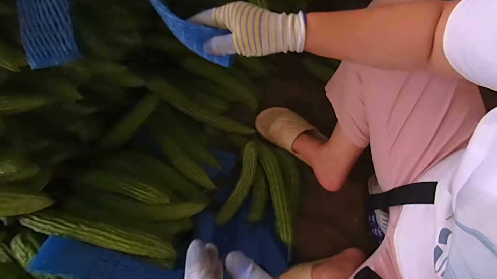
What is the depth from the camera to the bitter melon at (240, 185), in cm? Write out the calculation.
Opposite edges: (254, 142), (221, 225)
True size parallel to the image plane: about 21.7 cm
Apparent size = sqrt((254 - 221)^2 + (225 - 142)^2) = 89 px
Focal length: about 260 px
Distance from the camera = focal length * true size / apparent size = 260 * 21.7 / 89 = 63.4 cm
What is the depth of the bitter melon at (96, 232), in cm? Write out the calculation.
Opposite edges: (22, 216), (175, 252)
True size parallel to the image plane: about 29.3 cm
Apparent size = sqrt((175 - 22)^2 + (252 - 216)^2) = 157 px
Distance from the camera = focal length * true size / apparent size = 260 * 29.3 / 157 = 48.5 cm
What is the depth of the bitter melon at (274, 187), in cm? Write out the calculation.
Opposite edges: (262, 142), (289, 246)
True size parallel to the image plane: about 26.0 cm
Apparent size = sqrt((289 - 262)^2 + (246 - 142)^2) = 107 px
Distance from the camera = focal length * true size / apparent size = 260 * 26.0 / 107 = 63.2 cm
